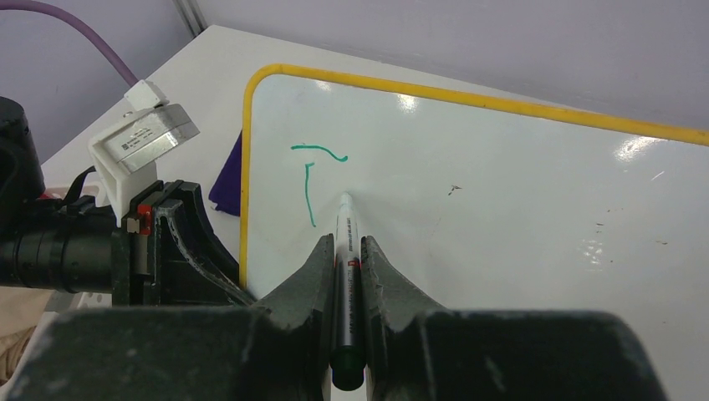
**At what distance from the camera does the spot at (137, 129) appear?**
about 20.3 cm

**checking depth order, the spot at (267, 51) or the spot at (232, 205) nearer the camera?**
the spot at (232, 205)

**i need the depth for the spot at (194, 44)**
about 69.4 cm

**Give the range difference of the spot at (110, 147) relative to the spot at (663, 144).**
about 4.3 cm

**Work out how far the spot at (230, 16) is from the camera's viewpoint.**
about 70.3 cm

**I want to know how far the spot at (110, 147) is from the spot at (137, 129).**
about 1.7 cm

